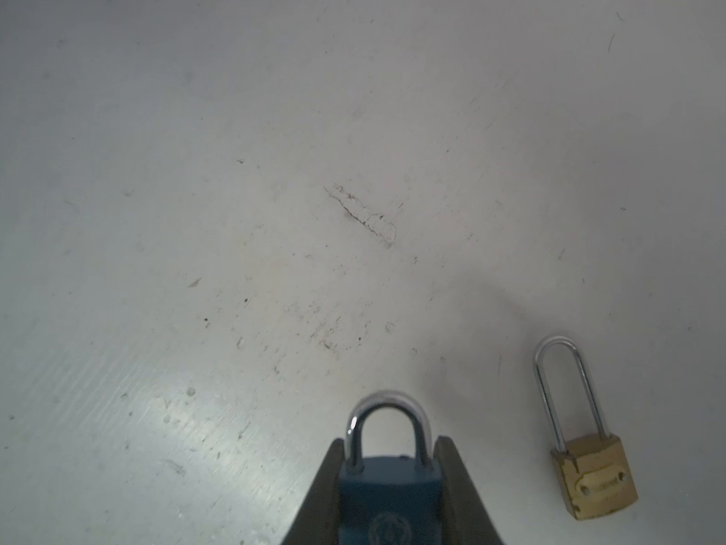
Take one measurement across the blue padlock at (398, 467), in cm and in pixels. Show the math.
Actual size ≈ 2.5 cm
Opposite edges: (341, 467), (439, 467)
Size in the image = 439 - 341 = 98 px
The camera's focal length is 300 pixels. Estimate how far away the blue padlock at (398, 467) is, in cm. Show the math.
Depth = focal length × actual size / size in the image = 300 × 2.5 / 98 = 7.7 cm
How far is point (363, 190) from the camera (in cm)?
14.9
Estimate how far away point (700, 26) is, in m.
0.16
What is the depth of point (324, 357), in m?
0.14
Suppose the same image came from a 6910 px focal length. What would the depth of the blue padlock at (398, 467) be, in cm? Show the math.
Depth = focal length × actual size / size in the image = 6910 × 2.5 / 98 = 176.3 cm
